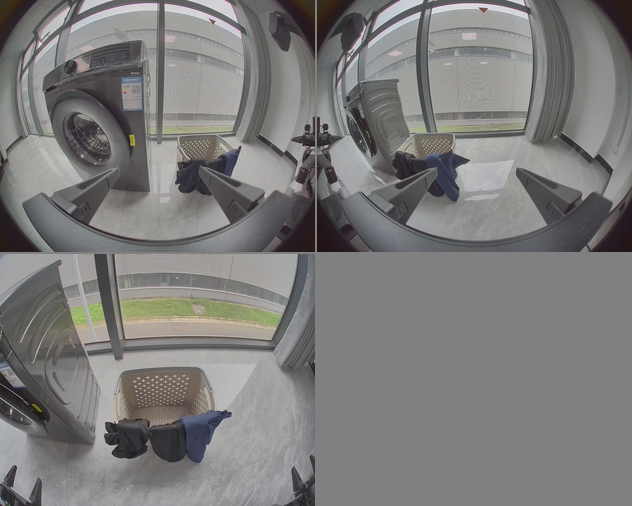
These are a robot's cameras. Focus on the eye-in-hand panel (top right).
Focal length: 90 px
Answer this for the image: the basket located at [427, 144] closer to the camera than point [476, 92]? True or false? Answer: true
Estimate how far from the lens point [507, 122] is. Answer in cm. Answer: 124.5 centimetres
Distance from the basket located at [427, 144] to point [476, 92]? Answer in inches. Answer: 32.0 inches
